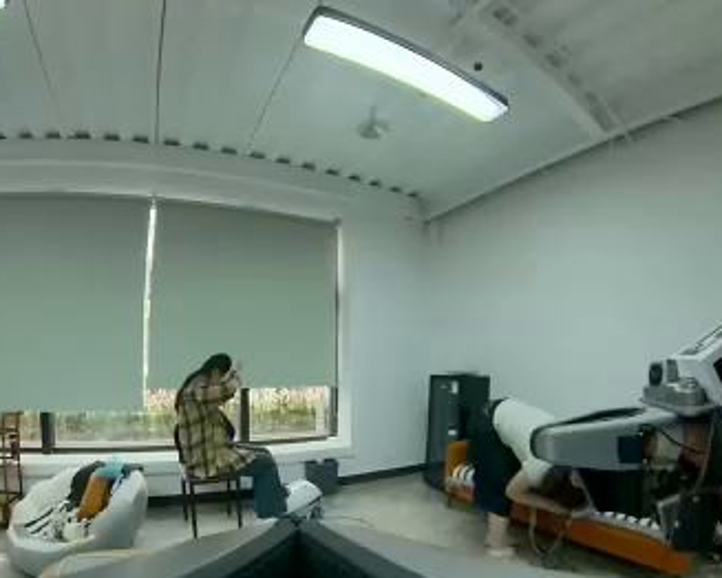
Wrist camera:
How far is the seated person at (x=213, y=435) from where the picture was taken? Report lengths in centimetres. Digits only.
184.4
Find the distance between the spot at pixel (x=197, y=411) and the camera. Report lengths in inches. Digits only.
71.6
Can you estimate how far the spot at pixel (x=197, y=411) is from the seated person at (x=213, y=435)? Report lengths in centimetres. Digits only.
19.6
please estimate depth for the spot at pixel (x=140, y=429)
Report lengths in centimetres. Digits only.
225.6
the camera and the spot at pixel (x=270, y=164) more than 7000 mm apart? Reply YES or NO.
NO
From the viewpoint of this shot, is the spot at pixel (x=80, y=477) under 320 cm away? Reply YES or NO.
YES
